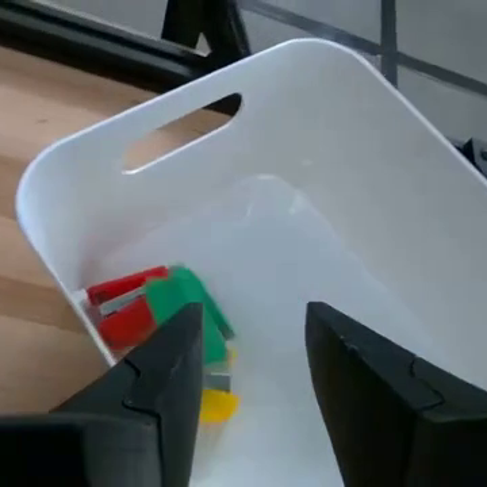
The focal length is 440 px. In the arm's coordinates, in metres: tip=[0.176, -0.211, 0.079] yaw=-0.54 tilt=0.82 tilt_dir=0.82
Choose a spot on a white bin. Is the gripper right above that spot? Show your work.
White bin: pixel (321, 203)
Spot straight below the gripper: (197, 375)
Gap right in the image ~ 0.060 m
Gap up in the image ~ 0.086 m
Image right, in the arm's axes = (cos(yaw), sin(yaw)) = (cos(-0.54), sin(-0.54)) = (0.858, -0.514)
Image up, in the arm's axes = (-sin(yaw), cos(yaw)) = (0.514, 0.858)
Move = gap right * image right + gap up * image up = 0.060 * (0.858, -0.514) + 0.086 * (0.514, 0.858) = (0.096, 0.043) m
Goal = tip + move = (0.176, -0.211) + (0.096, 0.043) = (0.272, -0.168) m
Distance to move = sqrt(0.096**2 + 0.043**2) = 0.105 m
Lined up (within 0.02 m)? 0.105 >= 0.02, so no
